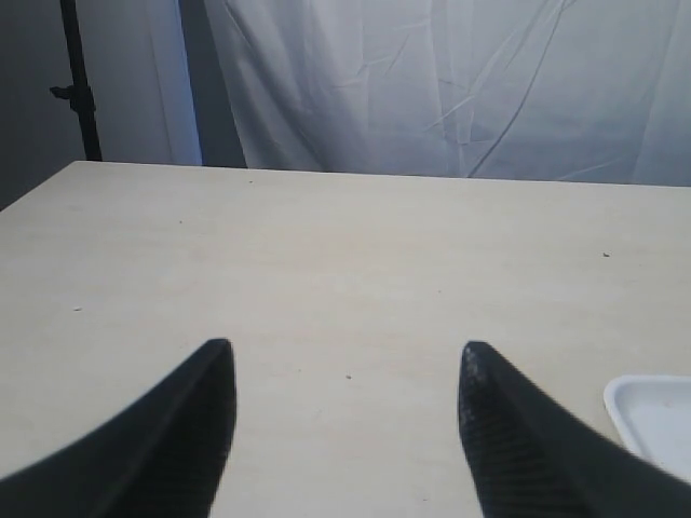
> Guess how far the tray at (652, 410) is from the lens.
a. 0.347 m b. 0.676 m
a. 0.347 m
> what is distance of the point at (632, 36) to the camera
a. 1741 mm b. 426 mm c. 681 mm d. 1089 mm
c. 681 mm
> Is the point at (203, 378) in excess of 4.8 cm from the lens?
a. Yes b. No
a. Yes
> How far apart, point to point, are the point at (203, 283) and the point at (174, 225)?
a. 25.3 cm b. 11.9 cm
b. 11.9 cm
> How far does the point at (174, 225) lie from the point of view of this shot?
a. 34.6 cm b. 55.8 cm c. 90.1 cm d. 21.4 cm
b. 55.8 cm
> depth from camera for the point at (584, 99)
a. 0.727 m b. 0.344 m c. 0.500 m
a. 0.727 m
